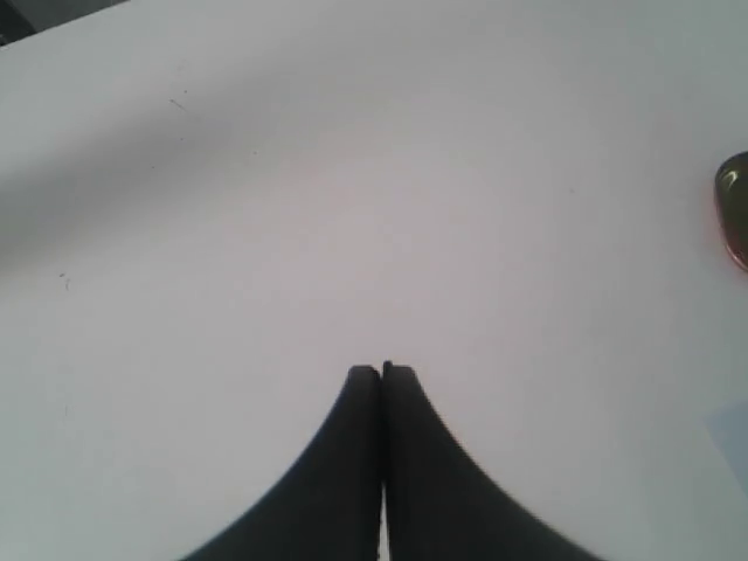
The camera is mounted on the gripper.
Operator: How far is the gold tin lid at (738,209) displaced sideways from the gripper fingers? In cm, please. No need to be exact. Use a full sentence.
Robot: The horizontal offset in the image from the tool tip to the gold tin lid at (738,209) is 21cm right.
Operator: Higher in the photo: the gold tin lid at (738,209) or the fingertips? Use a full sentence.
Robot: The gold tin lid at (738,209) is higher in the photo.
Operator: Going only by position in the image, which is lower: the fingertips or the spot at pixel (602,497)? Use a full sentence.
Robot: The spot at pixel (602,497) is lower in the image.
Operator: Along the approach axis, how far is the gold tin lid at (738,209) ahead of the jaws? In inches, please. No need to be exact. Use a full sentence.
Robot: Projected onto the approach axis, the distance from the fingertips to the gold tin lid at (738,209) comes to 9in.
